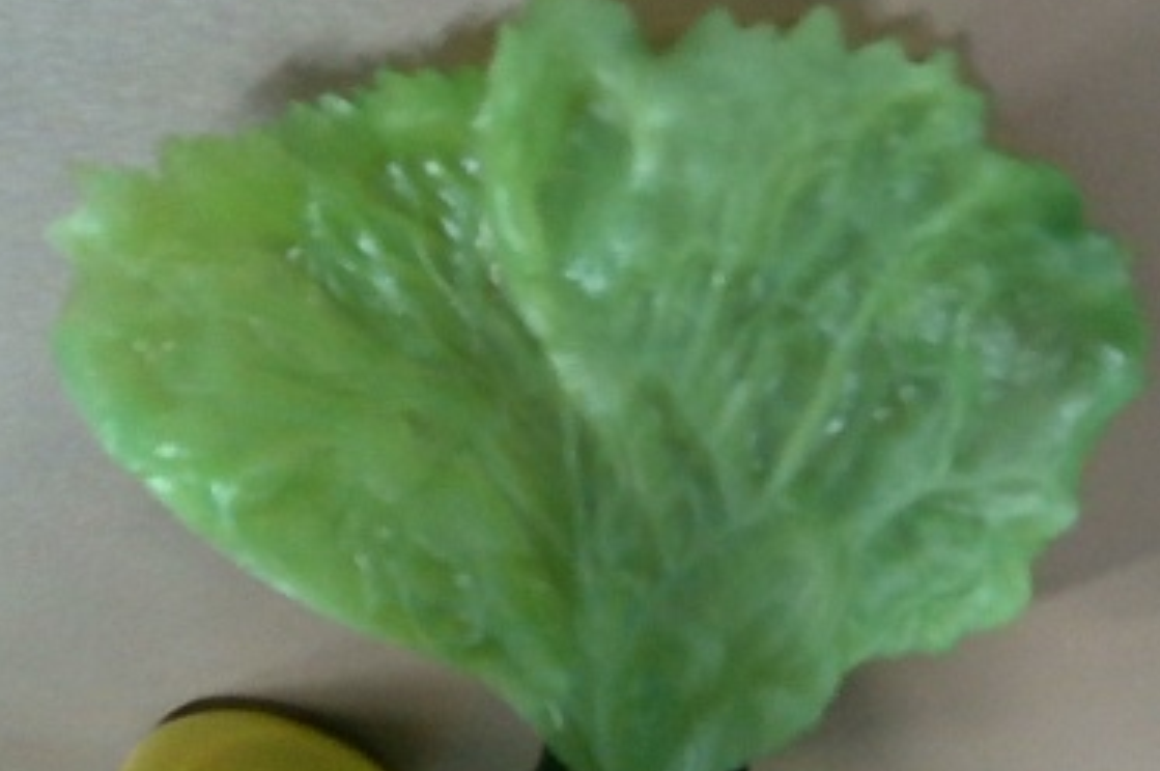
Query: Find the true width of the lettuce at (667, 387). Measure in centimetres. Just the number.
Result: 8.8
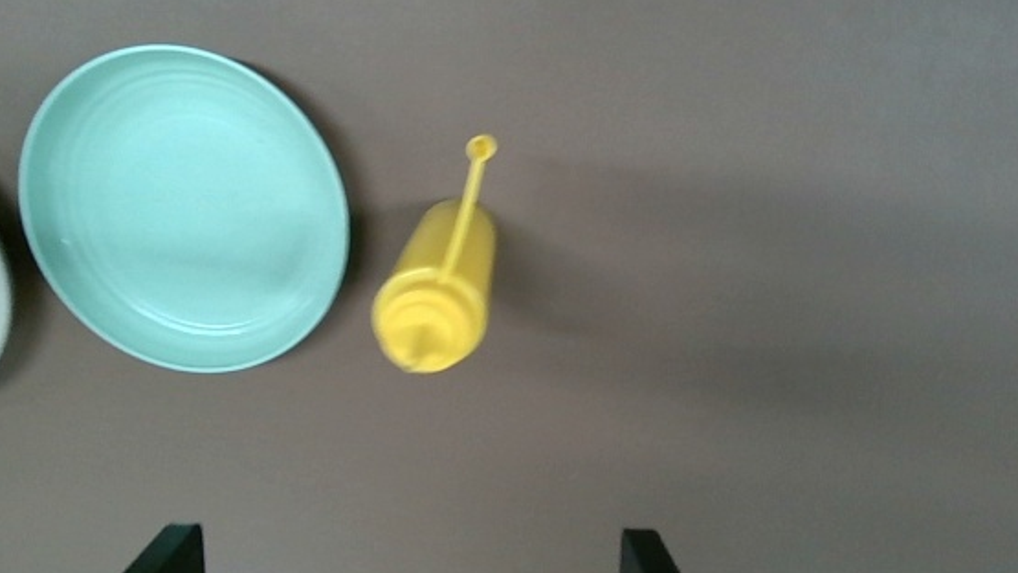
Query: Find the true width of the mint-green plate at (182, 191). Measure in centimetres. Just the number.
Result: 19.9
